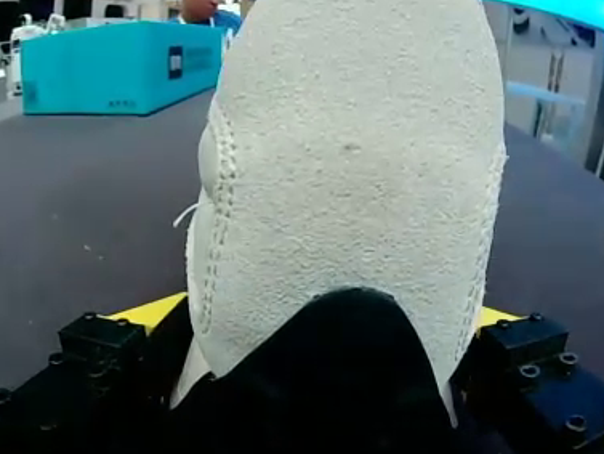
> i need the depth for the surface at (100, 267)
153 mm
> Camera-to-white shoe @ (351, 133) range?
50 mm
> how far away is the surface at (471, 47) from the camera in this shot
46 mm
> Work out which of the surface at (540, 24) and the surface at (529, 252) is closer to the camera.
The surface at (529, 252)
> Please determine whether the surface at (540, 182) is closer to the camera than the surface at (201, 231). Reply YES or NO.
NO
